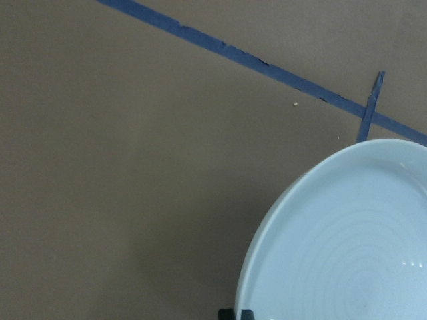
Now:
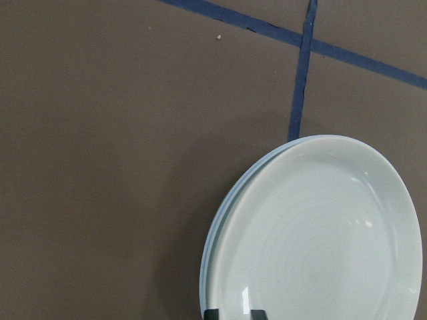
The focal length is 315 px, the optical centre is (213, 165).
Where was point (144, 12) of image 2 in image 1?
[238, 77]
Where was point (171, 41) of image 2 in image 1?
[256, 103]
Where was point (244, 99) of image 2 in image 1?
[308, 159]
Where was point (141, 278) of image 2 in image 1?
[200, 306]
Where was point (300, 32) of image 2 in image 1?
[364, 105]
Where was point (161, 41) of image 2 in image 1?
[247, 103]
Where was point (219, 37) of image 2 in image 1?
[295, 103]
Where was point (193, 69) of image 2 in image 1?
[270, 129]
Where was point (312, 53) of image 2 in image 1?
[372, 124]
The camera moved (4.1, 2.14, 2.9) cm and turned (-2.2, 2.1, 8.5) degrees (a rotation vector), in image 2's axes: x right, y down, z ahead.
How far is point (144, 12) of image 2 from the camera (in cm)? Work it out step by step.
Match in image 1: (238, 77)
Lens distortion: small
Without the rotation = (238, 77) rotated by (2.2, -2.1, -8.5) degrees = (212, 62)
Parallax in x = 212 - 144 = 68 px
Pixels from centre = 212 - 213 = -1 px
Depth = (focal length × move right - pixels from centre × move ahead) / parallax = (315 × 4.1 - (-1) × 2.9) / 68 = (1291.5 - (-2.9)) / 68 = 1294.4 / 68 = 19.0 cm
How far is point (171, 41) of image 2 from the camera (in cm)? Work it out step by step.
Match in image 1: (256, 103)
Lens distortion: small
Without the rotation = (256, 103) rotated by (2.2, -2.1, -8.5) degrees = (234, 86)
Parallax in x = 234 - 171 = 63 px
Pixels from centre = 234 - 213 = 21 px
Depth = (focal length × move right - pixels from centre × move ahead) / parallax = (315 × 4.1 - 21 × 2.9) / 63 = (1291.5 - 60.9) / 63 = 1230.6 / 63 = 19.5 cm
